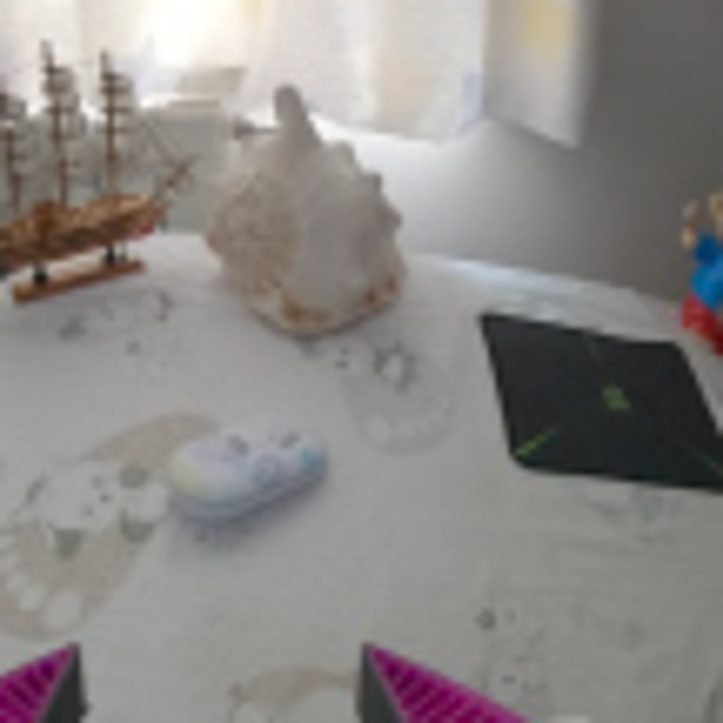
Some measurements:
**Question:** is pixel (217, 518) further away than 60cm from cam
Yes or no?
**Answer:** No

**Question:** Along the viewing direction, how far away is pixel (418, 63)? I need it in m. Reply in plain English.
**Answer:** Pixel (418, 63) sits 0.620m from the camera.

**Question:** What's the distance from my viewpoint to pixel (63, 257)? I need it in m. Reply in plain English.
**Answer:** Pixel (63, 257) sits 0.476m from the camera.

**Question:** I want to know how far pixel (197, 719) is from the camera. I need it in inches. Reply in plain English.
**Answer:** The distance from the camera to pixel (197, 719) is 9.1in.

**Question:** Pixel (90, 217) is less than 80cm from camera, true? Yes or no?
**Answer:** Yes

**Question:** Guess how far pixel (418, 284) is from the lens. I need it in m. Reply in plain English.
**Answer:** Along the camera's viewing axis, pixel (418, 284) is 0.598m out.

